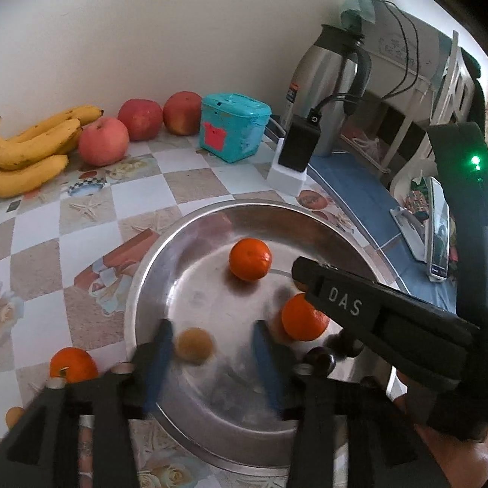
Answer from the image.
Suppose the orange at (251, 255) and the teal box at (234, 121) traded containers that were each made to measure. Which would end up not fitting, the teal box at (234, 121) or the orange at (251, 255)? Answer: The teal box.
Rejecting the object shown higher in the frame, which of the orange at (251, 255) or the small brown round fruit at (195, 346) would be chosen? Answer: The small brown round fruit.
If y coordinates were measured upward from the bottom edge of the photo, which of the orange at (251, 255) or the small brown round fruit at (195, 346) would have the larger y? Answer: The orange.
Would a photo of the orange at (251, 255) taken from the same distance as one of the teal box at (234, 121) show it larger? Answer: No.
